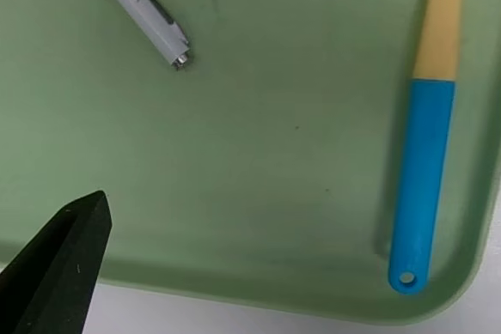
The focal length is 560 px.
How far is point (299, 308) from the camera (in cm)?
23.5
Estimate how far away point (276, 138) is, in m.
0.216
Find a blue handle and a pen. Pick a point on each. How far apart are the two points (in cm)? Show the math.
Blue handle: pixel (433, 93), depth ≈ 18.8 cm
Pen: pixel (143, 9), depth ≈ 19.9 cm
Offset across the image ≈ 10.6 cm
Depth offset = 19.9 − 18.8 = 1.1 cm
Distance = √(offset across the image² + depth offset²) = √(10.6² + 1.1²) = 10.7 cm
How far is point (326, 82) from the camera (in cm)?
20.6
